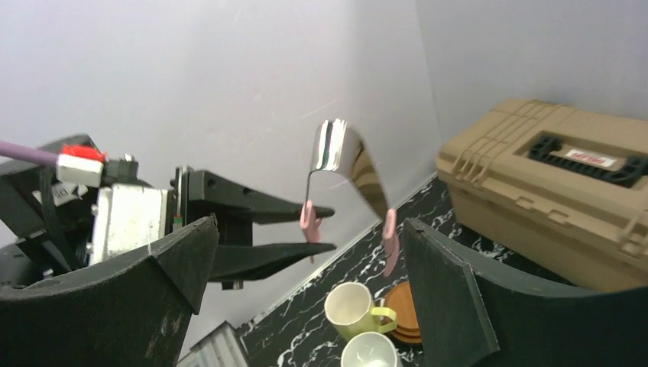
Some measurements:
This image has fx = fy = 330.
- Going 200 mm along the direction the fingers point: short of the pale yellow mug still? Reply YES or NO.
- NO
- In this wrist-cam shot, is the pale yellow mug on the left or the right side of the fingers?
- right
